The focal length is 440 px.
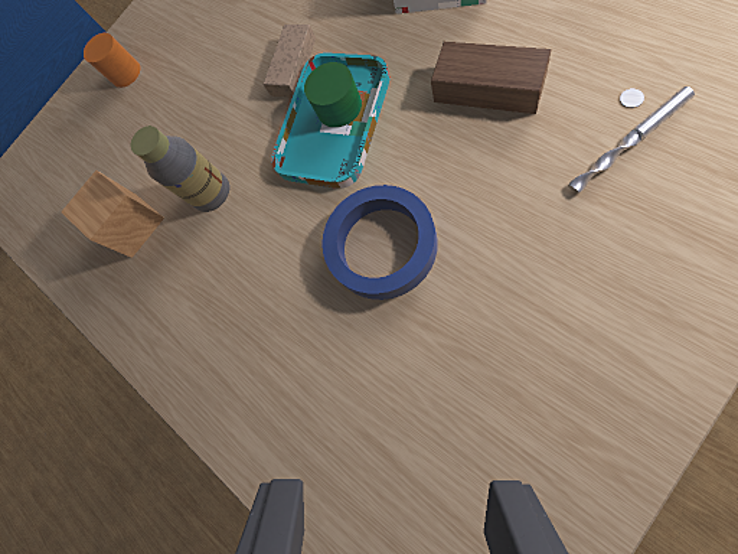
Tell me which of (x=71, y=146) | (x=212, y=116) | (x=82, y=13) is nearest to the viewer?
(x=212, y=116)

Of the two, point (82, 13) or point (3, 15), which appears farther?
point (82, 13)

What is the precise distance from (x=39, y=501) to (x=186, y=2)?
1.548 metres

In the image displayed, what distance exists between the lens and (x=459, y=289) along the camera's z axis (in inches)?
15.37

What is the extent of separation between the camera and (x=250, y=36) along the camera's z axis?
54.0 centimetres

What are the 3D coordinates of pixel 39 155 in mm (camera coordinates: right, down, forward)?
(-430, -159, 573)

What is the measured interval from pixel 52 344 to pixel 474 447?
168.3 cm

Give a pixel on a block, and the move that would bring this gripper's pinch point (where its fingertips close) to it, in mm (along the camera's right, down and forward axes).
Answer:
(490, 77), offset (105, -241, 294)

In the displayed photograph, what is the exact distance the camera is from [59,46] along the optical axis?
4.299 feet

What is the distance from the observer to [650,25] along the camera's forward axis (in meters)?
0.416

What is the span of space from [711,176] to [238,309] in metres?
0.437

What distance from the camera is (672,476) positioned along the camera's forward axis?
12.42 inches

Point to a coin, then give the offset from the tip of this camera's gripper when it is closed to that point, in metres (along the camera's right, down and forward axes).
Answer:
[632,98], offset (0.232, -0.219, 0.288)

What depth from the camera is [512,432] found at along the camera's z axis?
34.9cm

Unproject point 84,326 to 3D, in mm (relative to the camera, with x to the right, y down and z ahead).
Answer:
(-310, 54, 479)

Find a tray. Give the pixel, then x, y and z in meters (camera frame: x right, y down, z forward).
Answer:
(325,144), at (-0.046, -0.140, 0.465)

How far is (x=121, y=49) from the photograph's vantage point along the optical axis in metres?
0.543

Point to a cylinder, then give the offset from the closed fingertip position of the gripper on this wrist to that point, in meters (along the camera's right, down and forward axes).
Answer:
[333, 94], offset (-0.041, -0.237, 0.323)

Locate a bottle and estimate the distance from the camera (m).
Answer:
[180, 169], 0.413 m

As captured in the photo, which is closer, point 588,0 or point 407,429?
point 407,429

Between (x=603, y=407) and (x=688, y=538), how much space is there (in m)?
0.944

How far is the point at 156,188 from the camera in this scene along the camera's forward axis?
509 millimetres
